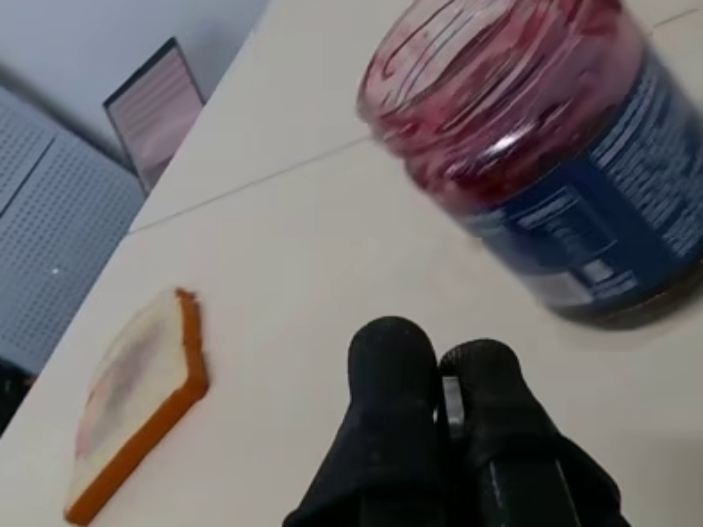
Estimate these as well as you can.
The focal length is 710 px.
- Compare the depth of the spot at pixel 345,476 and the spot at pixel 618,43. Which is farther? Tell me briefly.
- Probably the spot at pixel 618,43.
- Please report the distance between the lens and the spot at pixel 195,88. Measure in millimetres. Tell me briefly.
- That's 1033 mm.
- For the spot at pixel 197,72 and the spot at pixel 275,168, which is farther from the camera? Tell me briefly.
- The spot at pixel 197,72 is the farther one.
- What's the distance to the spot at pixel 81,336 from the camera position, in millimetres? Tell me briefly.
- Roughly 619 mm from the viewpoint.
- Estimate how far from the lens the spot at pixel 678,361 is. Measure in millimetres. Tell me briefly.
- 157 mm or so.
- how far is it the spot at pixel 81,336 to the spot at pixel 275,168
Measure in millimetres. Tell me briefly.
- The distance is about 276 mm.
